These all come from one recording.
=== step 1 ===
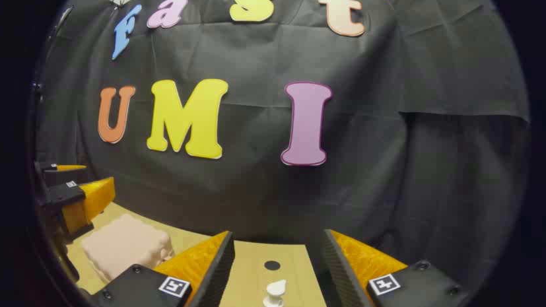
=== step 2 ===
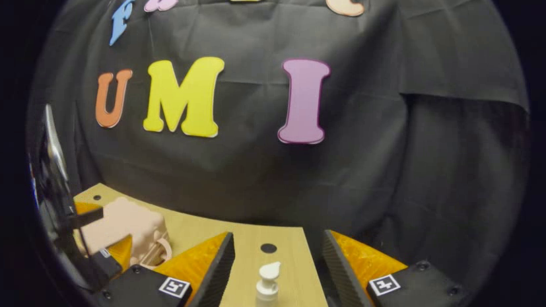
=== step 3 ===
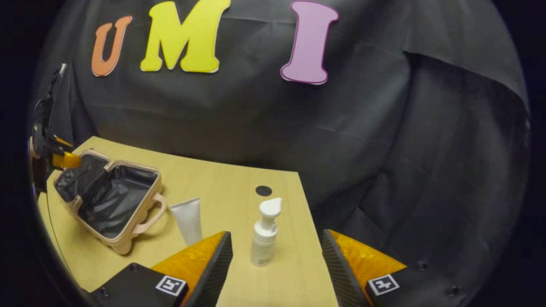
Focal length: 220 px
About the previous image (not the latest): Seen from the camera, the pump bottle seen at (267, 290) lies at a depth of 12.4 inches.
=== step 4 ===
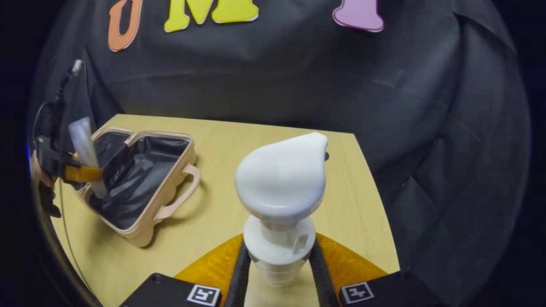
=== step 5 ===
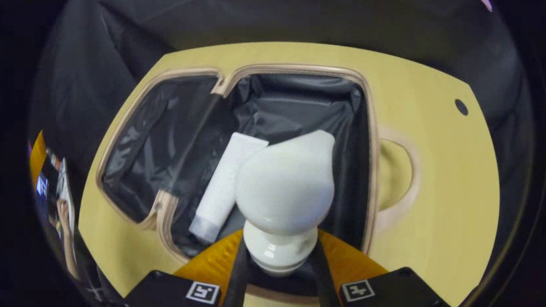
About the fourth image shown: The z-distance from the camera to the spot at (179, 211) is 16.6 inches.
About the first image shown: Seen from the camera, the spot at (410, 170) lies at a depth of 29.8 inches.
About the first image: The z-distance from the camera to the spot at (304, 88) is 27.6 inches.
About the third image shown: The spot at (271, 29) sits 23.2 inches from the camera.
